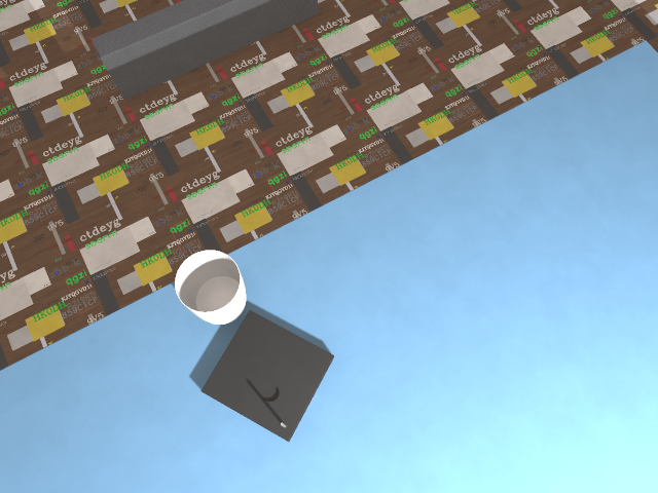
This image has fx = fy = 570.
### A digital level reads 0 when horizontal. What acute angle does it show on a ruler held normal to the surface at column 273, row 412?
Roughly 90°

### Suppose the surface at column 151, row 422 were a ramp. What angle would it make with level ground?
Roughly 0°

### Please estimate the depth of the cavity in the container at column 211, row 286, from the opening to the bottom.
Roughly 12 centimetres

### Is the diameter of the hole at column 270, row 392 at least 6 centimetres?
No

